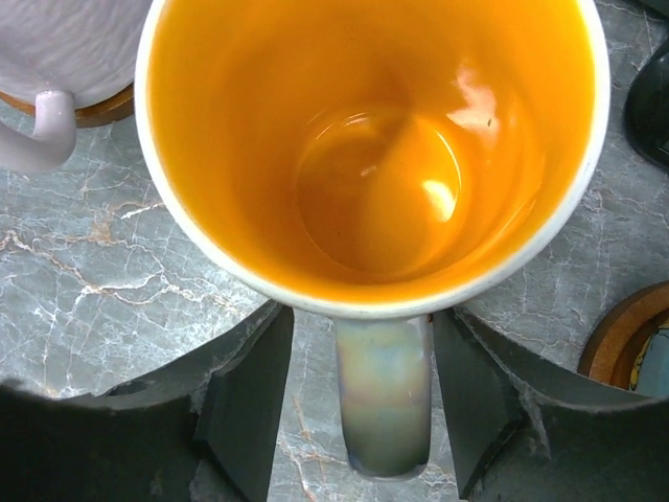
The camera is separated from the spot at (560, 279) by 0.197 m.
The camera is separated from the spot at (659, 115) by 0.177 m.
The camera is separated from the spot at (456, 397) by 0.111 m.
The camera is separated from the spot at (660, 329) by 0.173 m.
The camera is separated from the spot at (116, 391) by 0.077 m.
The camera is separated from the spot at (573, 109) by 0.086 m.
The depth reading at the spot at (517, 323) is 0.198 m.
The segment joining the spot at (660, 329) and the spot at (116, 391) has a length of 0.194 m.
